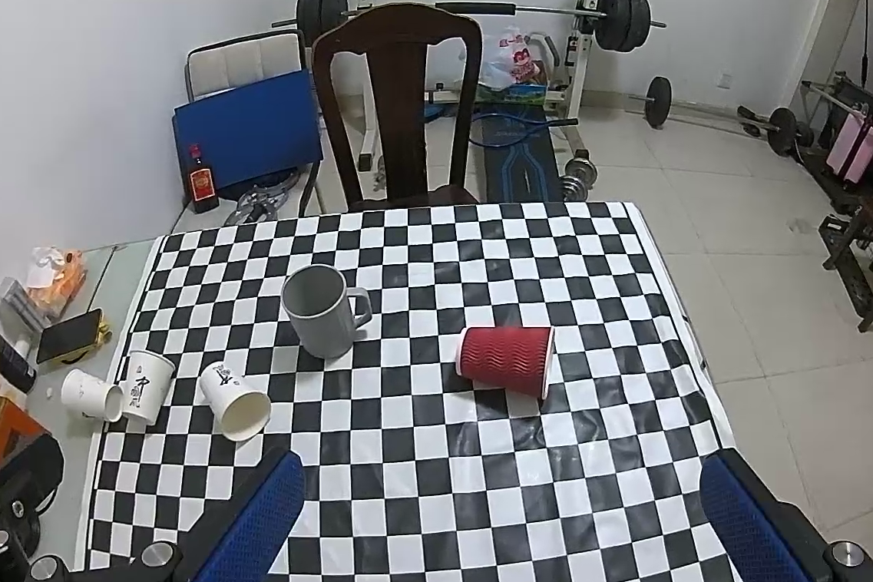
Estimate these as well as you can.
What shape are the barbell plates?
Round, like discs
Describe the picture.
Several cups and a mug sit on a table with a black-and-white checkered cover, with a wooden chair and weightlifting equipment behind it and two blue-padded gripper fingers in the foreground.
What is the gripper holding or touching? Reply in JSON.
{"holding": null, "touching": null}
I need the length of the red ribbed paper cup @ (506,362). Give it in cm.
10.8 centimetres
